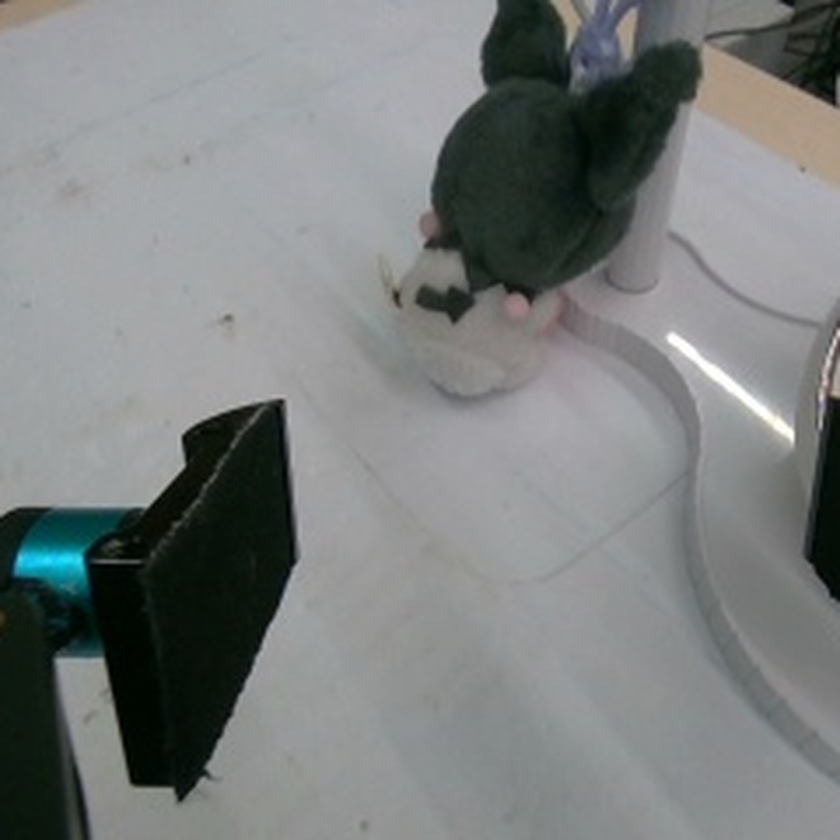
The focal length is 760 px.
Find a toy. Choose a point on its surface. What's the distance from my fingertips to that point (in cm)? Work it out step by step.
Where the fingertips would meet: pixel (531, 463), depth ≈ 11.2 cm
Toy: pixel (551, 148), depth ≈ 20.8 cm
Forward = object depth - fingertip depth = 20.8 - 11.2 = 9.6 cm
Right of the fingertips ≈ 1.3 cm
Down from the fingertips ≈ -8.0 cm
Straight-line distance = √(forward² + right² + down²) = √(9.6² + 1.3² + (-8.0)²) = 12.6 cm
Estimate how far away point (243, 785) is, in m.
0.202
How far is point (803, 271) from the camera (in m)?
0.298
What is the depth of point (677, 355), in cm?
26.8
